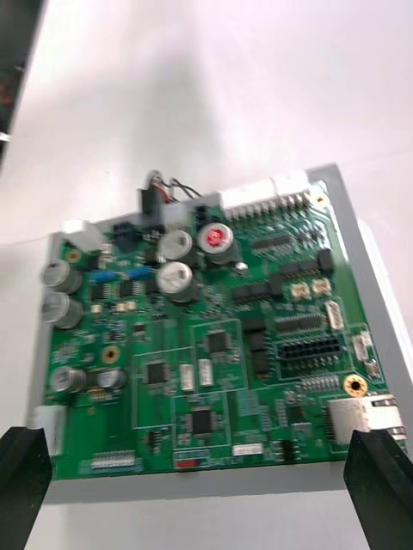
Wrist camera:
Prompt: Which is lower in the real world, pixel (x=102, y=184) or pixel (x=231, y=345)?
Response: It's pixel (x=102, y=184).

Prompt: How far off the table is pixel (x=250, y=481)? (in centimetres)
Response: Its height is 14.4 cm.

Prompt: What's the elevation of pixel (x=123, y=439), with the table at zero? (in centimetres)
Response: It's 14.4 cm up.

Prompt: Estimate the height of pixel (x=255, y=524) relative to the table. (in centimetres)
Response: It's 0.0 cm up.

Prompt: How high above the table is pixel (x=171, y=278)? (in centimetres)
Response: Its height is 16.1 cm.

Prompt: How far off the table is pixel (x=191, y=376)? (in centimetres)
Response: Its height is 14.6 cm.

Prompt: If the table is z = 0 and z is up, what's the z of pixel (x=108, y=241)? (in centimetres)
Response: Its height is 14.8 cm.

